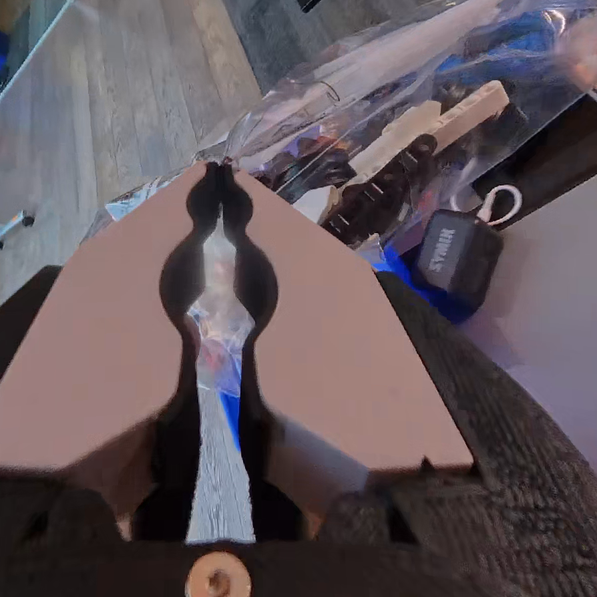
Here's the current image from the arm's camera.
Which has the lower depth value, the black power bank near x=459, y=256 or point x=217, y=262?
Point x=217, y=262 is in front.
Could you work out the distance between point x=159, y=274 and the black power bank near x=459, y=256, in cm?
Roughly 41.6 cm in a straight line.
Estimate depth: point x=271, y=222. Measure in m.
Depth: 0.108 m.
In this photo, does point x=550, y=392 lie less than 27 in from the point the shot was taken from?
Yes
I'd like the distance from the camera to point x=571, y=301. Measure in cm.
Roughly 47.8 cm.
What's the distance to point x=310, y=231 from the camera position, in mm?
Roughly 107 mm.
